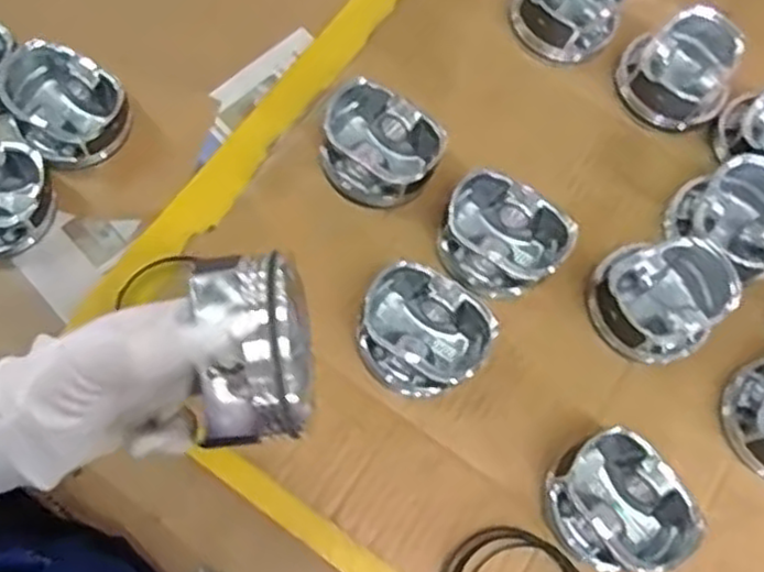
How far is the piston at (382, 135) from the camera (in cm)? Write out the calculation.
Opposite edges: (325, 108), (434, 170)
True size ≈ 9.2 cm
Apparent size = √((434 - 325)² + (170 - 108)²) = 125 px
Focal length ≈ 770 px
Depth = focal length · true size / apparent size = 770 · 9.2 / 125 = 56.7 cm
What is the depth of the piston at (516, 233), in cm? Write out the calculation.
Opposite edges: (450, 195), (559, 267)
True size ≈ 9.2 cm
Apparent size = √((559 - 450)² + (267 - 195)²) = 131 px
Depth = focal length · true size / apparent size = 770 · 9.2 / 131 = 54.1 cm
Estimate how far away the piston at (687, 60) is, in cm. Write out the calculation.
Opposite edges: (623, 105), (743, 33)
True size ≈ 10.8 cm
Apparent size = √((743 - 623)² + (105 - 33)²) = 140 px
Depth = focal length · true size / apparent size = 770 · 10.8 / 140 = 59.4 cm
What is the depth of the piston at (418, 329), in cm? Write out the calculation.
Opposite edges: (364, 295), (483, 363)
True size ≈ 9.2 cm
Apparent size = √((483 - 364)² + (363 - 295)²) = 137 px
Depth = focal length · true size / apparent size = 770 · 9.2 / 137 = 51.7 cm
